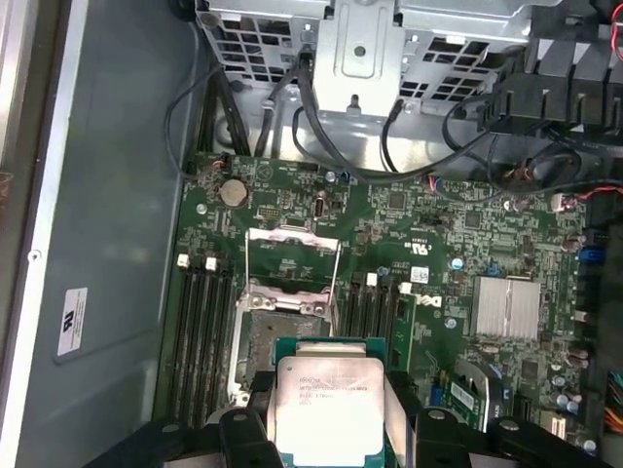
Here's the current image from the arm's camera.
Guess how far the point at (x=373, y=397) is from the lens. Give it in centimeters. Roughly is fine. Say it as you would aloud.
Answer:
fifteen centimetres
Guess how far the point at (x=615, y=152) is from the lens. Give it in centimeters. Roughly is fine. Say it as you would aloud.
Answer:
twenty-one centimetres
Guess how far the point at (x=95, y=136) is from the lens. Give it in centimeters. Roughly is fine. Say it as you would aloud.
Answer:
eighteen centimetres
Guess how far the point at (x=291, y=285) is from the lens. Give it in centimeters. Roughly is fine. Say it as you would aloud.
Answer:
twenty-nine centimetres
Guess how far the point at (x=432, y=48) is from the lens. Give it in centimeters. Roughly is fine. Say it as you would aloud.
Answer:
twenty-three centimetres
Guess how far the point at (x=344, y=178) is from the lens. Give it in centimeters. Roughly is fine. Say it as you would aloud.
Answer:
twenty-eight centimetres
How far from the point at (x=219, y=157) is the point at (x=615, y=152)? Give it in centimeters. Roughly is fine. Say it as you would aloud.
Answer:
twenty-four centimetres
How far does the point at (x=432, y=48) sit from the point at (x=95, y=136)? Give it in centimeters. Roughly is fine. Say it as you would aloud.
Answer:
twenty centimetres
